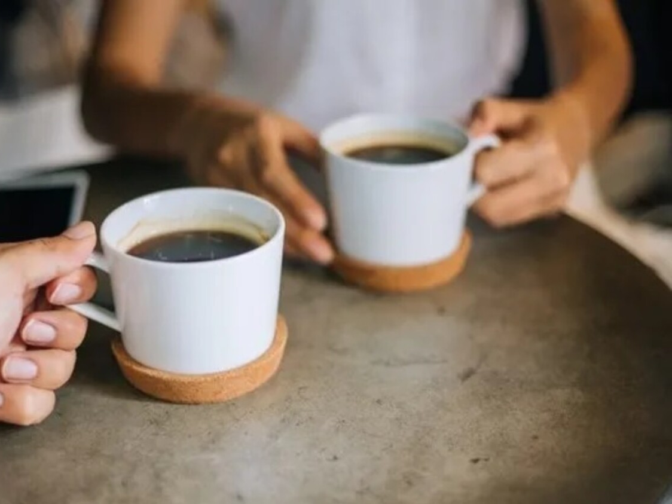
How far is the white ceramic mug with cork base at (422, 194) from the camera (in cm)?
81.3
